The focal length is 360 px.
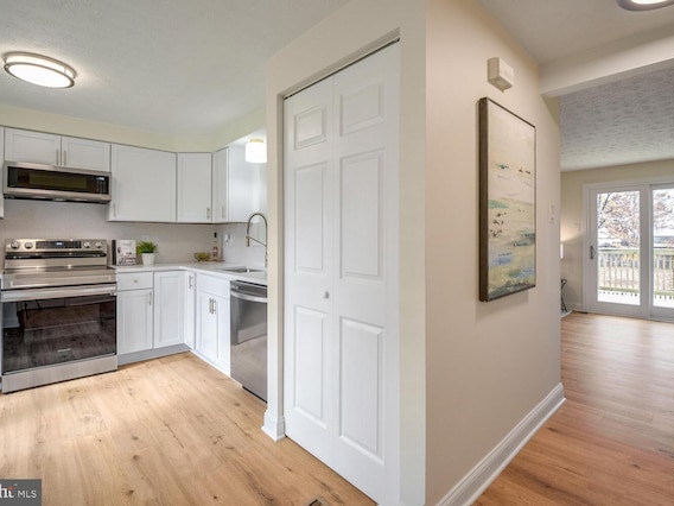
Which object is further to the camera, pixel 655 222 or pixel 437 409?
pixel 655 222

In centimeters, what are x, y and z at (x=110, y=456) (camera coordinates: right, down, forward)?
(-127, 114, 204)

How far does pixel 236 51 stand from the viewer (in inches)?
88.1

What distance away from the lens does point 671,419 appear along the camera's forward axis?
2.42 m

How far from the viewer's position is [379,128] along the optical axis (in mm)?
1628

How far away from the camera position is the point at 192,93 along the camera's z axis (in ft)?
9.43

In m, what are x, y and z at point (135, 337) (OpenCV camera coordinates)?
(-1.92, 0.81, 3.46)

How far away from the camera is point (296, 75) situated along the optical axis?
81.5 inches

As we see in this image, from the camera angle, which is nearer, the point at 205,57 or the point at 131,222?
the point at 205,57

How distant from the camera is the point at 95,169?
11.6 feet

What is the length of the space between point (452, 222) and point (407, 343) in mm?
552

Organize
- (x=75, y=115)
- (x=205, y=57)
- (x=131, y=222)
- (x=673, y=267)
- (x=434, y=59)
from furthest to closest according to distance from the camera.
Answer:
(x=673, y=267), (x=131, y=222), (x=75, y=115), (x=205, y=57), (x=434, y=59)

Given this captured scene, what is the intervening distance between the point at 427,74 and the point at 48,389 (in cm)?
361

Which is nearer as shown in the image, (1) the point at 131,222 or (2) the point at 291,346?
(2) the point at 291,346

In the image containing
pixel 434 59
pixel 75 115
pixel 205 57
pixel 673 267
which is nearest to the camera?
pixel 434 59

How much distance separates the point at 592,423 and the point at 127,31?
3.74 metres

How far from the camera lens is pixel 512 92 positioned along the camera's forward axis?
77.7 inches

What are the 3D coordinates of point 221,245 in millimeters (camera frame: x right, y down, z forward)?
(-1476, -98, 4629)

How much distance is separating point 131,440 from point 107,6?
7.90 ft

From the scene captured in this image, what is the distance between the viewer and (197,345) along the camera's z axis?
11.8 ft

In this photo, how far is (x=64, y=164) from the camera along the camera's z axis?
11.1 feet

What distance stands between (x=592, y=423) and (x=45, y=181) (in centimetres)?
470

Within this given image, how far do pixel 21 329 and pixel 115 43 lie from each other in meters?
2.32
